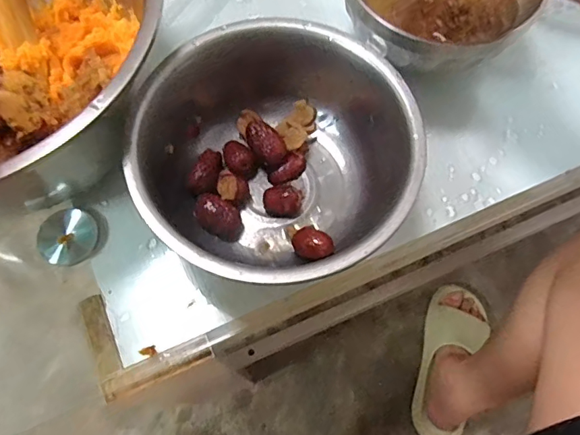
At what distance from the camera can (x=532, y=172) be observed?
1.258 ft

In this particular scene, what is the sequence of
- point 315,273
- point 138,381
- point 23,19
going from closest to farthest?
point 315,273 < point 138,381 < point 23,19

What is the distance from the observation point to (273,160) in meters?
0.353

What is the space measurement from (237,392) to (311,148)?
1.889ft

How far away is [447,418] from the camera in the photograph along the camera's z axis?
74.3cm

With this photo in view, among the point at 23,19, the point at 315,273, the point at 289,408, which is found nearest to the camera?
the point at 315,273

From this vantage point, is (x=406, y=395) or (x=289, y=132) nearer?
(x=289, y=132)

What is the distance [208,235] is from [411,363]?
61.8 cm

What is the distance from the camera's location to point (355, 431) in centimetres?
80.3

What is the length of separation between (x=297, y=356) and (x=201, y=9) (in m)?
0.598

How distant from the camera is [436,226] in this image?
367 millimetres

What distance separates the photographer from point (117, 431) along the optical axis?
30.72 inches

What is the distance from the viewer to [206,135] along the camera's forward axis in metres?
0.372

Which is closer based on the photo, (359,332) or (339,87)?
(339,87)

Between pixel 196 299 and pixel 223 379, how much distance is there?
1.706ft

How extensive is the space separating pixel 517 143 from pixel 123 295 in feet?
1.101

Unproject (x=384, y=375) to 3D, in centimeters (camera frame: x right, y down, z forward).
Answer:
(16.6, 27.7, 83.2)

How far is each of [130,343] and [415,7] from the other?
1.121 feet

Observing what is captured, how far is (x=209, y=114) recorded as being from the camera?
36.9cm

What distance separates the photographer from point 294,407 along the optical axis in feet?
2.655

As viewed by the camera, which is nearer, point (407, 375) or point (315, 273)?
point (315, 273)

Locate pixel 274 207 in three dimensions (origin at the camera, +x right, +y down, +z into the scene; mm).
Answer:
(-11, -7, 349)

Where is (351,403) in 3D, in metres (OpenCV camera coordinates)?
(0.106, 0.322, 0.817)
